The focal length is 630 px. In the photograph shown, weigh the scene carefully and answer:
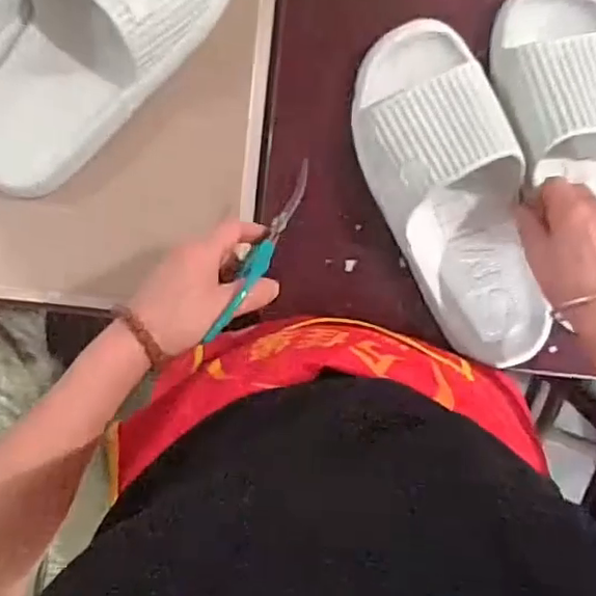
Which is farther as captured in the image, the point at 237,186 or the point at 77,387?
the point at 237,186

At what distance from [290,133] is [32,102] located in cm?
19.9

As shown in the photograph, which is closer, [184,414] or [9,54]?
[184,414]

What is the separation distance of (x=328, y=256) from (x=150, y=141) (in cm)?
17.3

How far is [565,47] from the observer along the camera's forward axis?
0.46 m

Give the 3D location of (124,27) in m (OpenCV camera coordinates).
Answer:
(-0.123, -0.191, 0.443)

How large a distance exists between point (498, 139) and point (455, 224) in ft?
0.26

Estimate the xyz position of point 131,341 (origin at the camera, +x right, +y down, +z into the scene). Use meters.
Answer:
(-0.103, 0.026, 0.387)

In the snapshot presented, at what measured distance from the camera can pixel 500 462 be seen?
0.29m

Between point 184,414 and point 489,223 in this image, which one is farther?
point 489,223

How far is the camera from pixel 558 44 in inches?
18.21

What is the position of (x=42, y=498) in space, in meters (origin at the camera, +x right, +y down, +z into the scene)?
(-0.143, 0.112, 0.349)

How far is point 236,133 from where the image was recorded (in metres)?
0.52

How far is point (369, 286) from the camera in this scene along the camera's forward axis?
0.53 metres

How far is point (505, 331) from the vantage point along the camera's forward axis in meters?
0.51

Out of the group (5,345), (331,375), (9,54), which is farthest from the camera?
(5,345)

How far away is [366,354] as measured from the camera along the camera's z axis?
0.36 meters

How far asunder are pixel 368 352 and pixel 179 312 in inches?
4.88

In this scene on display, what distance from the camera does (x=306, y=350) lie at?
36.8 cm

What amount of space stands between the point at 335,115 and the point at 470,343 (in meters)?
0.22

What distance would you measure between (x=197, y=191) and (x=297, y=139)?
9.3 centimetres

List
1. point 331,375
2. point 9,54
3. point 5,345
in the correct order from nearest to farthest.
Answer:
point 331,375, point 9,54, point 5,345

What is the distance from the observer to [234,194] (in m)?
0.52
